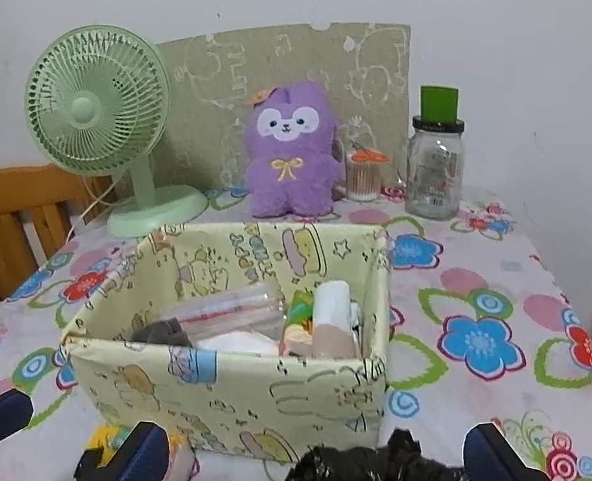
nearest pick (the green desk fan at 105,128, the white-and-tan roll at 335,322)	the white-and-tan roll
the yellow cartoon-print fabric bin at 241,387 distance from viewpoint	192 mm
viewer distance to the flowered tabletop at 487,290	387 mm
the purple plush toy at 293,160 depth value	559 mm
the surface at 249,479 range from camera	220 mm
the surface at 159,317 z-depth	310 mm
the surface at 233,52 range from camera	618 mm
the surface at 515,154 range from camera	618 mm
